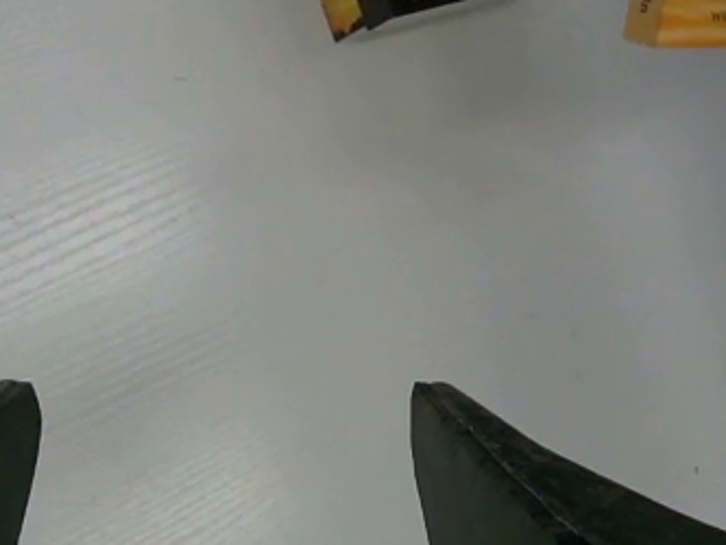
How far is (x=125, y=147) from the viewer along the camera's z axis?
0.33m

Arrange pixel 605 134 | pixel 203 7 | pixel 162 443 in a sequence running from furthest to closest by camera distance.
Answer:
pixel 605 134, pixel 203 7, pixel 162 443

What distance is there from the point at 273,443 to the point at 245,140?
130mm

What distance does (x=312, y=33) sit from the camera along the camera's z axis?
1.295 feet

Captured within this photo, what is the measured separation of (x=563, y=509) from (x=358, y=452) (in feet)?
0.98

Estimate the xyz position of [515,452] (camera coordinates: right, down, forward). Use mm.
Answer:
(19, 22, 108)

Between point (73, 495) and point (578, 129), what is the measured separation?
349 millimetres

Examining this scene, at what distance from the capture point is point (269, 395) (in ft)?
1.17

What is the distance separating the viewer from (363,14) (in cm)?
38.0

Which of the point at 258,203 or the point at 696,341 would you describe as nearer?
the point at 258,203

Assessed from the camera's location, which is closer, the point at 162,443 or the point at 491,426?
the point at 491,426

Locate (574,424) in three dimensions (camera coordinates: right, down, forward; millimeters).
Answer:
(113, 83, 477)

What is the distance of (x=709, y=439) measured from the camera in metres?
0.56

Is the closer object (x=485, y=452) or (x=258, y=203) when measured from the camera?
(x=485, y=452)

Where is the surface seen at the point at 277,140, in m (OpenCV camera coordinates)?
(-0.038, -0.058, 0.376)

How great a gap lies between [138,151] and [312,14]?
115 millimetres

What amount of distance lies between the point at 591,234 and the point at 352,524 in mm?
227

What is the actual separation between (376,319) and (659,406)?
0.719 feet

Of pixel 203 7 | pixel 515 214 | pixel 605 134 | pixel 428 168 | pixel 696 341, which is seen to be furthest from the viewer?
pixel 696 341

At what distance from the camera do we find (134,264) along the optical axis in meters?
0.33

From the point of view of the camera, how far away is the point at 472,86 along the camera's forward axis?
17.97 inches

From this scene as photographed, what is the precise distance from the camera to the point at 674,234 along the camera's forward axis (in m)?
0.56

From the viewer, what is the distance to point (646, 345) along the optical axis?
524 mm
